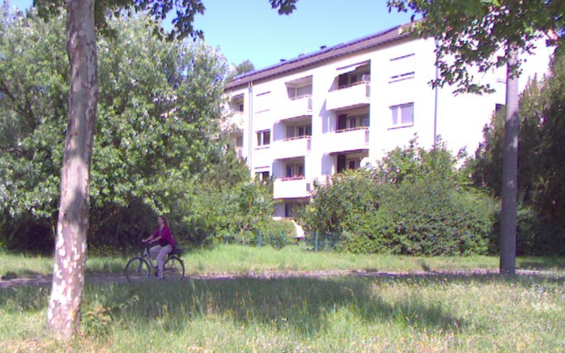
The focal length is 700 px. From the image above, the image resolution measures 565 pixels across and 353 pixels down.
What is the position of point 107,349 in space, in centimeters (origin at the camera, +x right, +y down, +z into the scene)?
(-175, 167, 682)

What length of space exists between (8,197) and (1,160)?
117 centimetres

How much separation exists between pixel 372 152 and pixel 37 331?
3964 cm

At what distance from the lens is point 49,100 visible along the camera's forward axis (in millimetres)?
23316

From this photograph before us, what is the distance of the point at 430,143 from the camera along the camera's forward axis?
139 feet

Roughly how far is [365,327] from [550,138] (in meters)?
30.9

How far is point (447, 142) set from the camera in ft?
138

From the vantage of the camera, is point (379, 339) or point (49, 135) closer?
point (379, 339)

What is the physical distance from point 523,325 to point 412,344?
3020 millimetres

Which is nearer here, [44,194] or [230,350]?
[230,350]

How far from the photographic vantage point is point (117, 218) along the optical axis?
2768 cm

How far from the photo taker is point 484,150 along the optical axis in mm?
40322

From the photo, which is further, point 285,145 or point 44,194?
point 285,145

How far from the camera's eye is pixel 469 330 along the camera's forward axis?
944 centimetres

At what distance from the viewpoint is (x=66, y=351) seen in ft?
22.0

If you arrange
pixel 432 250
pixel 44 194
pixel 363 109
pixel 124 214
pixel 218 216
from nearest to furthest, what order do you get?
pixel 44 194 → pixel 124 214 → pixel 432 250 → pixel 218 216 → pixel 363 109

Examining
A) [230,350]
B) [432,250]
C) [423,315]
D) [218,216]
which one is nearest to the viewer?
[230,350]

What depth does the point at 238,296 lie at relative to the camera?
44.2ft

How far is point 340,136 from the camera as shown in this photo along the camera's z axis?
47228 mm

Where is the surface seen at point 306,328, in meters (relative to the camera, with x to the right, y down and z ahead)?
(0.28, 1.75, 8.48)

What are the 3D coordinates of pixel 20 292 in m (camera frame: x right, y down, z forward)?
(-4.57, 1.94, 11.68)

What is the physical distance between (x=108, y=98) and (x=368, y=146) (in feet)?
79.2

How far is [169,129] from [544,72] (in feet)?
103
